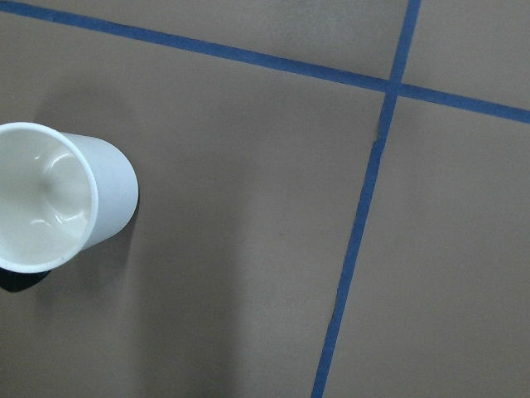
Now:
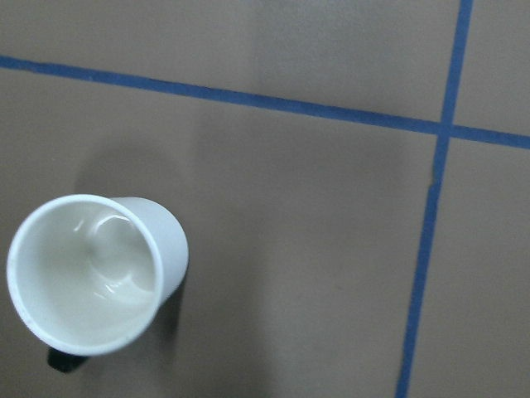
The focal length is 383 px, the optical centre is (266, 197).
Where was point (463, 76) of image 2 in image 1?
[414, 36]
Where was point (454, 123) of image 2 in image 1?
[402, 81]
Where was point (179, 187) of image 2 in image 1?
[133, 130]
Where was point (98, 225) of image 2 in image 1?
[53, 163]
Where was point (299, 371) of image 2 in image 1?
[241, 312]
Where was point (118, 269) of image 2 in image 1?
[73, 206]
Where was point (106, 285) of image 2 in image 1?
[57, 218]
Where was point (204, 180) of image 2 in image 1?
[158, 124]
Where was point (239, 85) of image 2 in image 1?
[196, 33]
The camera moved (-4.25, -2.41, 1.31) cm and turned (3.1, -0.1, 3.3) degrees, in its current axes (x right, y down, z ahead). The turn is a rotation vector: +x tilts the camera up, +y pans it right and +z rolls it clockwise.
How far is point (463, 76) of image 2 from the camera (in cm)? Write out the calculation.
Same point in image 1: (414, 36)
Lens distortion: small
Without the rotation = (414, 36) rotated by (-3.1, 0.1, -3.3) degrees = (403, 52)
Disparity in x = 403 − 463 = -60 px
Pixels from centre = 403 − 266 = 137 px
Depth = (focal length × move right − pixels from centre × move ahead) ÷ disparity = (383 × (-4.25) − 137 × 1.31) ÷ (-60) = (-1627.75 − 179.47) ÷ (-60) = -1807.22 ÷ (-60) = 30.1 cm
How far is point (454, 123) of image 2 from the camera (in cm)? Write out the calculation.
Same point in image 1: (402, 81)
Lens distortion: small
Without the rotation = (402, 81) rotated by (-3.1, 0.1, -3.3) degrees = (394, 96)
Disparity in x = 394 − 454 = -60 px
Pixels from centre = 394 − 266 = 128 px
Depth = (focal length × move right − pixels from centre × move ahead) ÷ disparity = (383 × (-4.25) − 128 × 1.31) ÷ (-60) = (-1627.75 − 167.68) ÷ (-60) = -1795.43 ÷ (-60) = 29.9 cm
